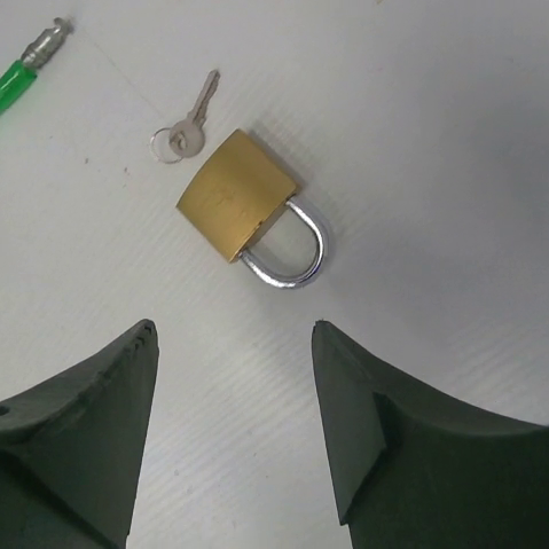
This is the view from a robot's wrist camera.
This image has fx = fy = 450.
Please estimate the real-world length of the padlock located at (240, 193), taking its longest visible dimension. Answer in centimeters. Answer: I'd guess 7.2 centimeters.
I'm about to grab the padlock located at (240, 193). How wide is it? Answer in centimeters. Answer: About 4.5 centimeters.
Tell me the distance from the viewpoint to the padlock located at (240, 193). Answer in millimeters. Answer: Around 197 millimeters.
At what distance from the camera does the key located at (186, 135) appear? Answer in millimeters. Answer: Depth: 222 millimeters.
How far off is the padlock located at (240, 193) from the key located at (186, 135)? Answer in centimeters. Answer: Around 4.9 centimeters, point to point.
